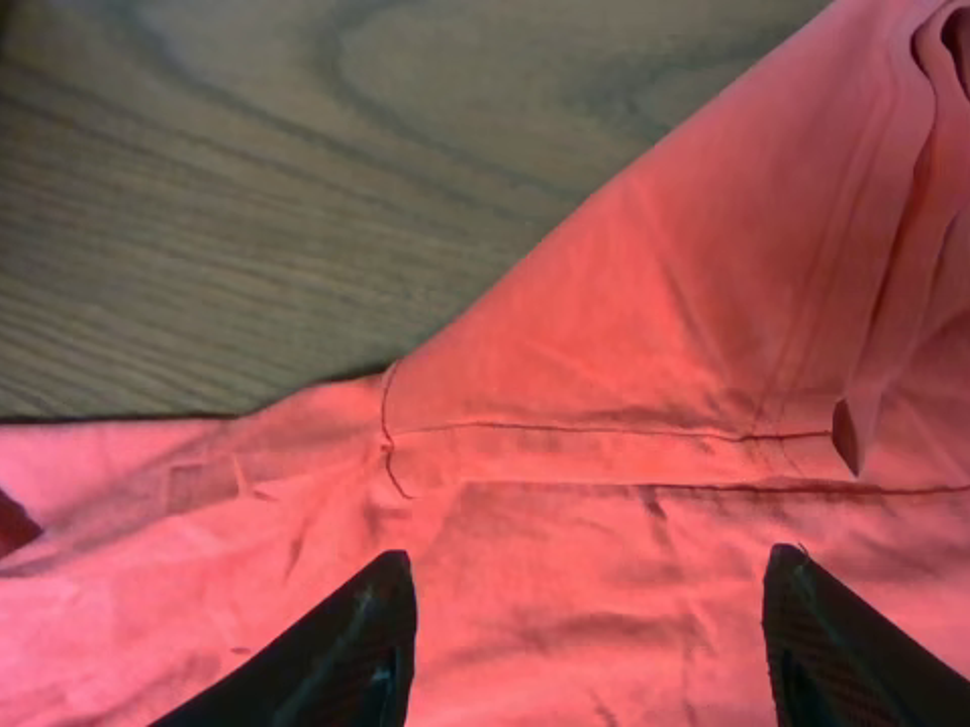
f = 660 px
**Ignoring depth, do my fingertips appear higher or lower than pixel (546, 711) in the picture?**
higher

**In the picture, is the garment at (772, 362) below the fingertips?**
no

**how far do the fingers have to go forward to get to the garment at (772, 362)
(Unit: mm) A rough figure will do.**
90

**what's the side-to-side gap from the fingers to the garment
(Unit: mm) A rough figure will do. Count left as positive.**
-51

